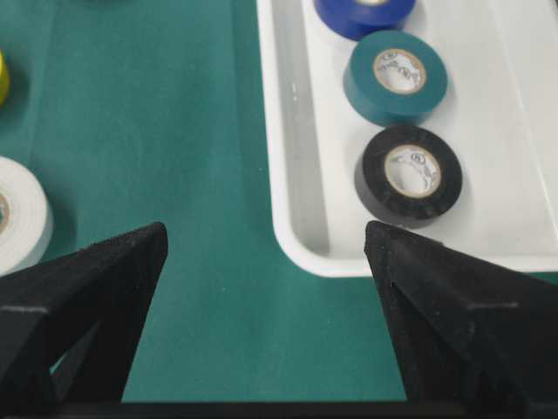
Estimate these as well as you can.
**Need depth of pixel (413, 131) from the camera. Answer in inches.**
14.6

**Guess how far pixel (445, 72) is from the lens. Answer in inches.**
15.6

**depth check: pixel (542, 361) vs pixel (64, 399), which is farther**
pixel (64, 399)

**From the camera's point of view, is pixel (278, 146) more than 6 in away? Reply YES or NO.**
YES

